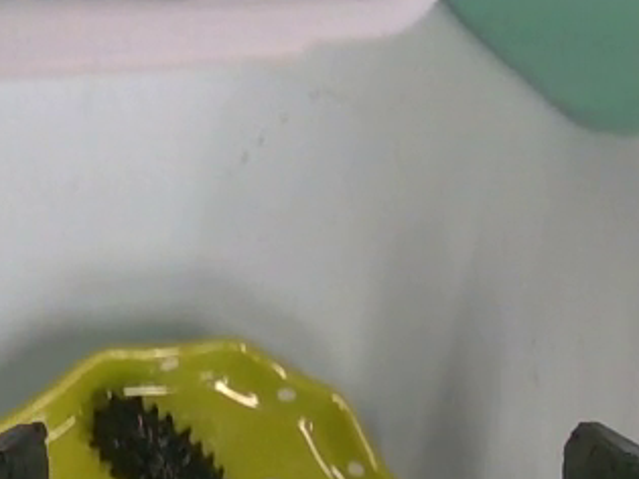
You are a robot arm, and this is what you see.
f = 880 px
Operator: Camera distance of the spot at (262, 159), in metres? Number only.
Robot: 0.359
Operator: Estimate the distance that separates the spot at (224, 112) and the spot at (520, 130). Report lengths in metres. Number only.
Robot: 0.162
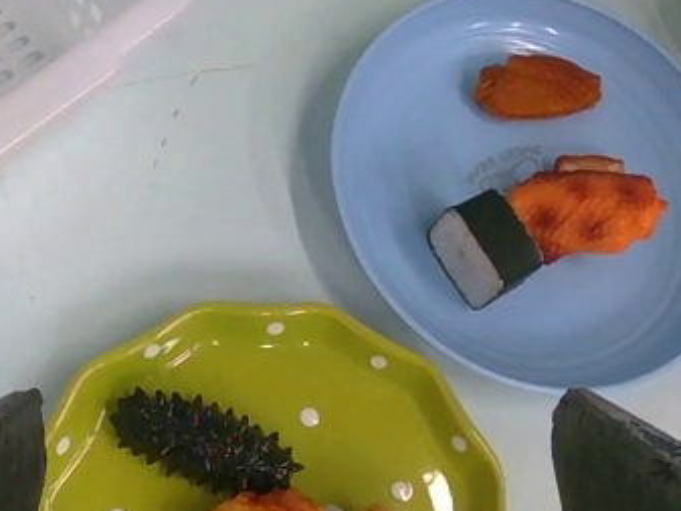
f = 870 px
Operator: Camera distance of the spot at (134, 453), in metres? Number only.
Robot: 0.327
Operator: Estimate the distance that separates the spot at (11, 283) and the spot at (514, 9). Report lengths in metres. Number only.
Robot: 0.269
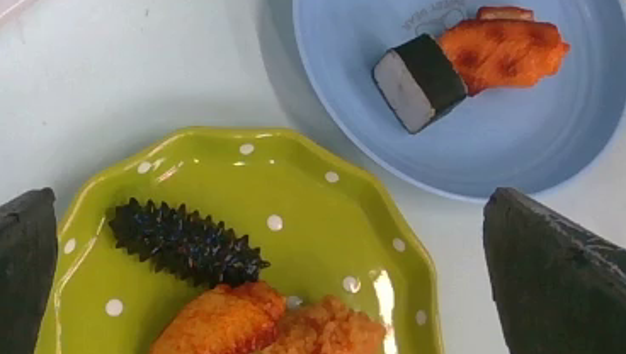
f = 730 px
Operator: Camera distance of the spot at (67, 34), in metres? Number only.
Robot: 0.367
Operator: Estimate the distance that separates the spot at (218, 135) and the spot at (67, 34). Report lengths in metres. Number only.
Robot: 0.097
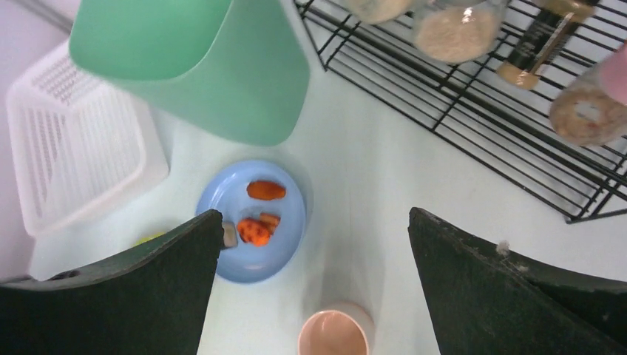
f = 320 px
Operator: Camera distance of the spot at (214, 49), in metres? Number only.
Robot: 0.303
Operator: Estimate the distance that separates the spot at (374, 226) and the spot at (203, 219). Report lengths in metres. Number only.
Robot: 0.381
